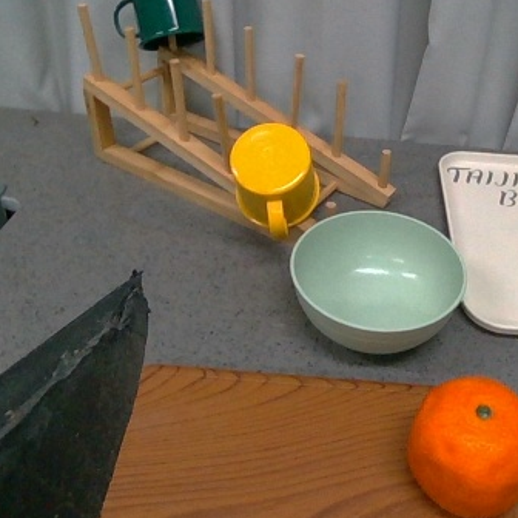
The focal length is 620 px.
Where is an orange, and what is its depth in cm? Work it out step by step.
Location: (474, 446)
Endpoints: (442, 509), (505, 384)
Size in pixels = √((505 − 442)² + (509 − 384)²) = 140 px
True size ≈ 7.9 cm
Depth = focal length × true size ÷ size in pixels = 620 × 7.9 ÷ 140 = 35.0 cm
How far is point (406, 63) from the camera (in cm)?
71.2
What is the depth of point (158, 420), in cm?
40.2
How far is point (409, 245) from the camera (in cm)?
53.1
